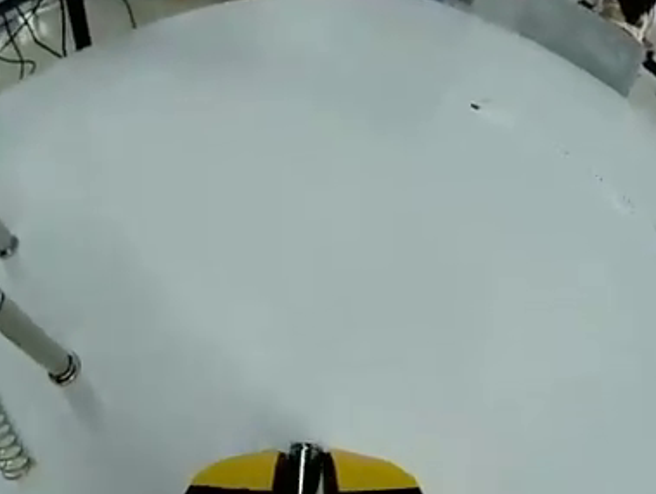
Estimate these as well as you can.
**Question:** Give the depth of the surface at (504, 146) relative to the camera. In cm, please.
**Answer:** That's 27.6 cm.

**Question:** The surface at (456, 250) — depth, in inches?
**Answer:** Maybe 7.4 in.

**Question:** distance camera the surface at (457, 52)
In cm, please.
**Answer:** Estimated at 44.5 cm.

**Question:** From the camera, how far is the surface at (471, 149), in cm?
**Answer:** 26.2 cm or so.

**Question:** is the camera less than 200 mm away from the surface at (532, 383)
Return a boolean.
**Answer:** true

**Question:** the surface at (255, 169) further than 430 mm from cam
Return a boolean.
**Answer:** false

